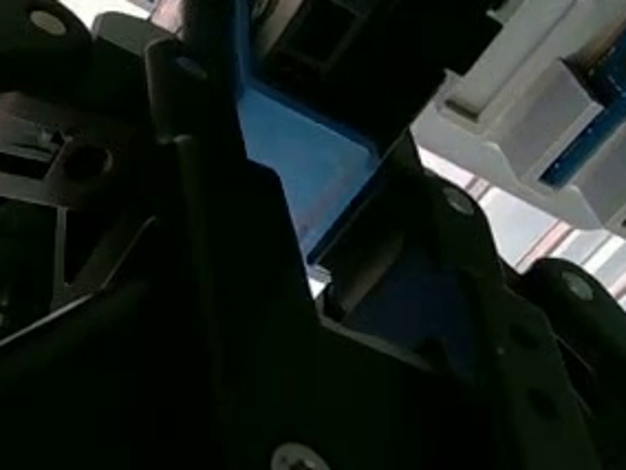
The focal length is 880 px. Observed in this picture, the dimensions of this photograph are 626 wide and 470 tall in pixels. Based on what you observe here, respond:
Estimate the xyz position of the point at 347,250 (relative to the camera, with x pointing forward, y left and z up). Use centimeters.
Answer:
(12.6, -0.5, -0.2)

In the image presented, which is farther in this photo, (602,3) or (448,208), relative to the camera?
(602,3)

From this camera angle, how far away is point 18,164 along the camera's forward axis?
0.100 m

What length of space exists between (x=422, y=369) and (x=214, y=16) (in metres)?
0.060

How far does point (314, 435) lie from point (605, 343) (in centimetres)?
5.4

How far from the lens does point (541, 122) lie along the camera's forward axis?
28.5 centimetres

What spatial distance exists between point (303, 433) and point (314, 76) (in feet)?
0.181

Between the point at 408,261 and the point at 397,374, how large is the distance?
1.10 inches

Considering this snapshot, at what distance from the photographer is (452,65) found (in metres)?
0.111

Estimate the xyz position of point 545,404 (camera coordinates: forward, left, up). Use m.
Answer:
(0.087, -0.021, -0.015)

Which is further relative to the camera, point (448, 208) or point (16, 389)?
point (448, 208)

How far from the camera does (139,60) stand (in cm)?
11.2

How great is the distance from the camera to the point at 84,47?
0.104m

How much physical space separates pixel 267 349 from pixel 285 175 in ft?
0.150

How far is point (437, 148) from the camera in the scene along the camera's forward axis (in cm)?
29.8

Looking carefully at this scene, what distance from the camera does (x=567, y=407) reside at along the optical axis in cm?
8.8

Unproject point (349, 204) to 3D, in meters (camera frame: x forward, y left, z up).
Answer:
(0.122, -0.005, 0.004)

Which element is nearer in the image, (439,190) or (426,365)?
(426,365)

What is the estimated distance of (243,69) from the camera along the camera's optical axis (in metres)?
0.113

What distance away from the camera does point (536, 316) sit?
101 millimetres

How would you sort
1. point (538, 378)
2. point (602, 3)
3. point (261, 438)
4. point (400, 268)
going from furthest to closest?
point (602, 3) → point (400, 268) → point (538, 378) → point (261, 438)

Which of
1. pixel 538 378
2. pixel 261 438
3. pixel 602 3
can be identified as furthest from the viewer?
pixel 602 3
